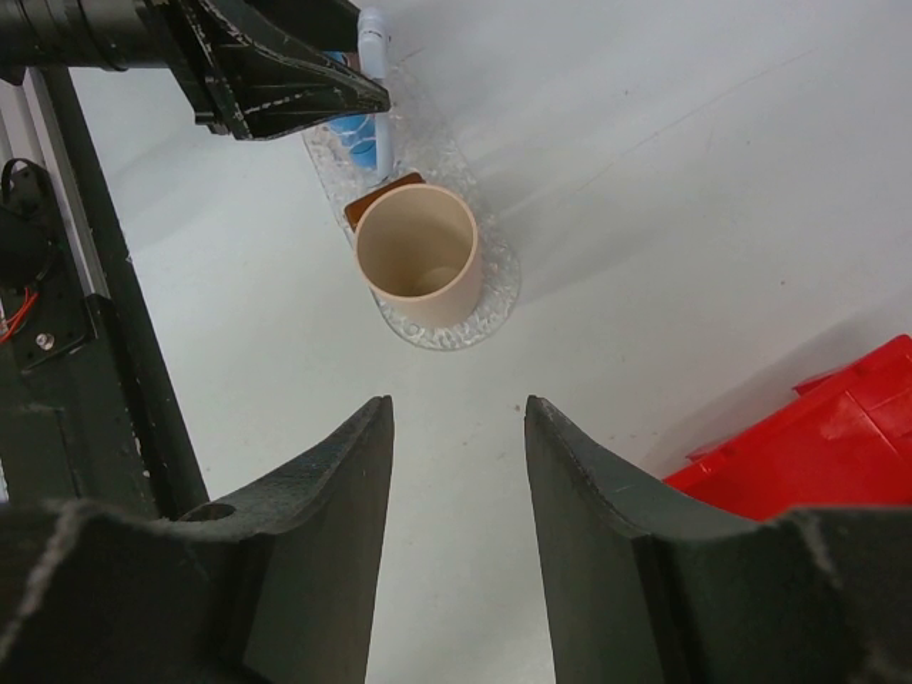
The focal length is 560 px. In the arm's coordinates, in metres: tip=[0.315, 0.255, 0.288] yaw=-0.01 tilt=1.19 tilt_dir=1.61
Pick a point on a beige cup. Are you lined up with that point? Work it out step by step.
Beige cup: pixel (416, 242)
Spot straight below the gripper: (508, 477)
Gap right in the picture: about -0.059 m
Gap up in the picture: about 0.161 m
Picture right, in the arm's axes = (cos(yaw), sin(yaw)) = (cos(-0.01), sin(-0.01)) = (1.000, -0.010)
Picture up, in the arm's axes = (-sin(yaw), cos(yaw)) = (0.010, 1.000)
Move = gap right * picture right + gap up * picture up = -0.059 * (1.000, -0.010) + 0.161 * (0.010, 1.000) = (-0.057, 0.162) m
Target = tip + move = (0.315, 0.255) + (-0.057, 0.162) = (0.258, 0.417) m
Distance to move = sqrt((-0.057)^2 + 0.162^2) = 0.172 m
Lined up (within 0.02 m)? 0.172 >= 0.02, so no
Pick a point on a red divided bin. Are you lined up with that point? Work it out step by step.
Red divided bin: pixel (837, 448)
Spot straight below the gripper: (508, 477)
Gap right in the picture: about 0.226 m
Gap up in the picture: about 0.015 m
Picture right, in the arm's axes = (cos(yaw), sin(yaw)) = (cos(-0.01), sin(-0.01)) = (1.000, -0.010)
Picture up, in the arm's axes = (-sin(yaw), cos(yaw)) = (0.010, 1.000)
Move = gap right * picture right + gap up * picture up = 0.226 * (1.000, -0.010) + 0.015 * (0.010, 1.000) = (0.226, 0.013) m
Target = tip + move = (0.315, 0.255) + (0.226, 0.013) = (0.541, 0.268) m
Distance to move = sqrt(0.226^2 + 0.013^2) = 0.226 m
Lined up (within 0.02 m)? 0.226 >= 0.02, so no
